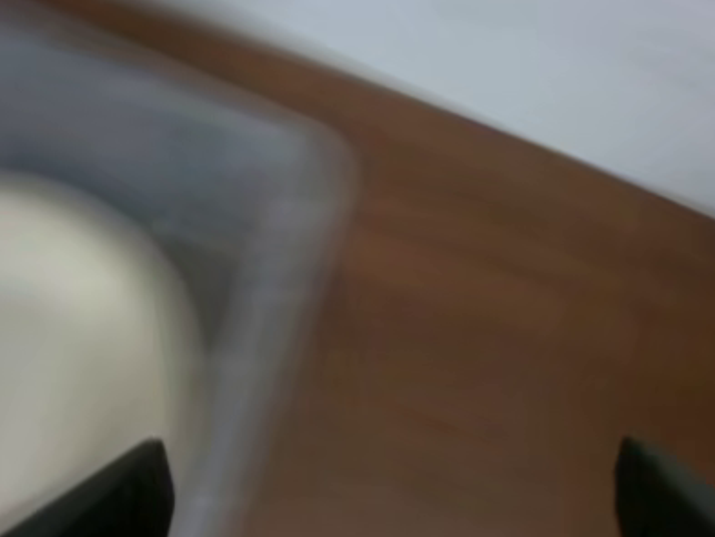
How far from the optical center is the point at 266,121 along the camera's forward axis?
0.422 meters

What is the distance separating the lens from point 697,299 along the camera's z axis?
1.491 feet

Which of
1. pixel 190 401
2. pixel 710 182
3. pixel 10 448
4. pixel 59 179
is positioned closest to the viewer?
pixel 10 448

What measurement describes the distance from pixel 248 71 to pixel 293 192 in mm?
99

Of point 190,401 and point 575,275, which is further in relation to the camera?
point 575,275

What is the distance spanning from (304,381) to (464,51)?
24.5cm

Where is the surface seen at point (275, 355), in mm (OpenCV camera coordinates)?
(-51, 55, 374)

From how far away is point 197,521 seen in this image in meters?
0.337

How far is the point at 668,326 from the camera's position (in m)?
0.442

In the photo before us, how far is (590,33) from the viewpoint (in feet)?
1.182

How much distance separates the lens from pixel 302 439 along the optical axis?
14.27 inches

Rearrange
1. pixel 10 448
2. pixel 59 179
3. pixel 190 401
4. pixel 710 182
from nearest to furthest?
1. pixel 10 448
2. pixel 190 401
3. pixel 59 179
4. pixel 710 182

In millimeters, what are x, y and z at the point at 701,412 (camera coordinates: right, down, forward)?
(254, 106, 425)

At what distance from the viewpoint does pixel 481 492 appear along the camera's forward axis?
375 millimetres

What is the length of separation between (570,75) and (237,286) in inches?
10.44

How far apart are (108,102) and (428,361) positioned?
0.906 feet

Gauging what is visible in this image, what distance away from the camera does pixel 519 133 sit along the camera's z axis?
46.6 centimetres

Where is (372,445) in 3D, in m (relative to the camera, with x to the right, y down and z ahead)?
(0.009, 0.110, 0.370)

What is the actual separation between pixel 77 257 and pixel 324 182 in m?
0.166

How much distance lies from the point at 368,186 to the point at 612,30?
0.187 m

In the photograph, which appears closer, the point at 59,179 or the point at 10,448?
the point at 10,448

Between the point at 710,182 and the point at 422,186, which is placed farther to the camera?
the point at 710,182

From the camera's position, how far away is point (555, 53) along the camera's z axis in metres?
0.382
